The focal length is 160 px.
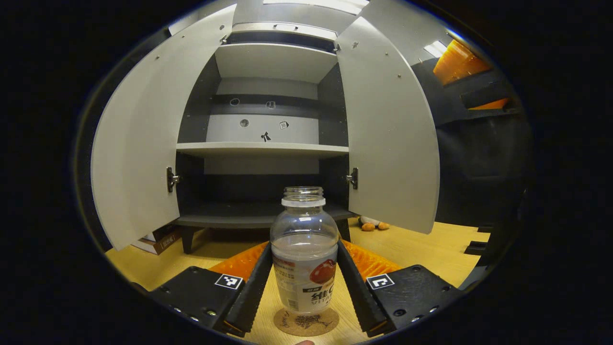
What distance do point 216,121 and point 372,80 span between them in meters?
0.580

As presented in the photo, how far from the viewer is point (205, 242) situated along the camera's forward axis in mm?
373

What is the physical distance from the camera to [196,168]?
0.408m

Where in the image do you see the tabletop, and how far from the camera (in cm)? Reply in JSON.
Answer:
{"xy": [421, 249], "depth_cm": 31.2}

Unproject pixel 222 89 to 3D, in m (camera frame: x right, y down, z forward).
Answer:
(-0.369, -0.432, 0.506)

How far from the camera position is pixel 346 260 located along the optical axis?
104 mm

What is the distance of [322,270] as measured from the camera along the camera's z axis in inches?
4.14

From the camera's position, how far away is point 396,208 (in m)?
0.255

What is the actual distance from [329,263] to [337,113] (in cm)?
49.5

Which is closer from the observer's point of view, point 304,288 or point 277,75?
point 304,288

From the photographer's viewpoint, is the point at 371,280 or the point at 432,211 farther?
the point at 432,211

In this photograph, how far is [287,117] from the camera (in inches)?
23.99

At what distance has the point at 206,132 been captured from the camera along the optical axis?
493 mm

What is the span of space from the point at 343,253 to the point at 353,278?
3.4 centimetres

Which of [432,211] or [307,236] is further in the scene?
[432,211]

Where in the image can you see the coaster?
(306, 321)

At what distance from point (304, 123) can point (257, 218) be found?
0.485 meters

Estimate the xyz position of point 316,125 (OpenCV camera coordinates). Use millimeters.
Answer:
(51, -251, 654)

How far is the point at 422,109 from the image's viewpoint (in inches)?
7.10
